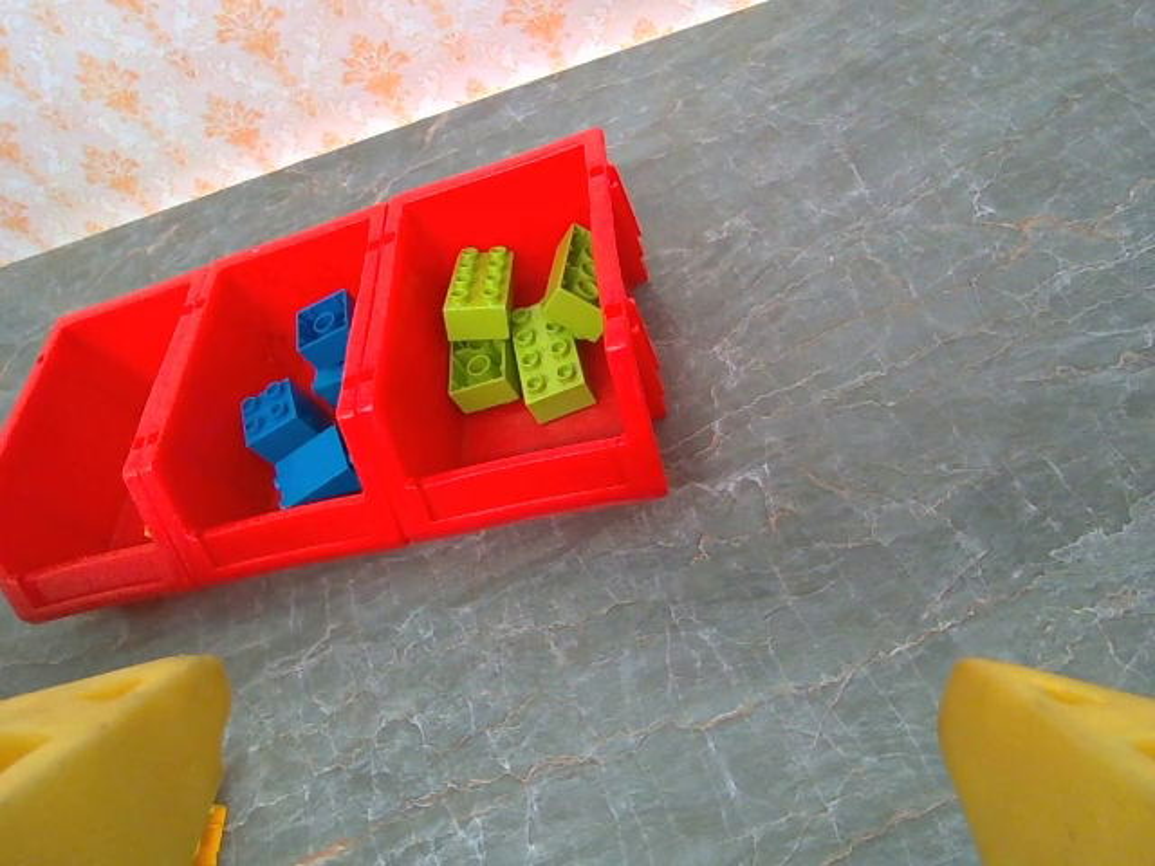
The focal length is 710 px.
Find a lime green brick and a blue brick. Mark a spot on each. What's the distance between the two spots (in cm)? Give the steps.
Lime green brick: at (554, 388), depth ~ 34.4 cm
Blue brick: at (282, 415), depth ~ 37.0 cm
Offset in the image plane ~ 14.5 cm
Depth offset = 37.0 - 34.4 = 2.6 cm
Straight-line distance = sqrt(offset in the image plane**2 + depth offset**2) = sqrt(14.5**2 + 2.6**2) = 14.7 cm
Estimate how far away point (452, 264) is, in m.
0.396
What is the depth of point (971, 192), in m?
0.347
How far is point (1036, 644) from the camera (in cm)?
24.1
